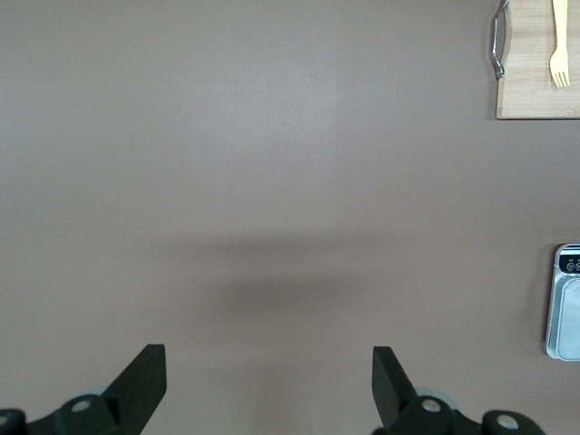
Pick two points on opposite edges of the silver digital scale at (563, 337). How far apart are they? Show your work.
True span: about 19.5 cm
Edges: (563, 245), (563, 360)
Span in the image = 360 - 245 = 115 px
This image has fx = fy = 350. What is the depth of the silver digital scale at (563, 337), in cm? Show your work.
Depth = focal length * true span / span in the image = 350 * 19.5 / 115 = 59.3 cm
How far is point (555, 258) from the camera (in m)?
0.57
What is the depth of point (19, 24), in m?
0.51
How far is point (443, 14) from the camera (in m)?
0.52
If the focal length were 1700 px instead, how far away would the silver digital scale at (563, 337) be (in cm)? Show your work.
Depth = focal length * true span / span in the image = 1700 * 19.5 / 115 = 288.3 cm
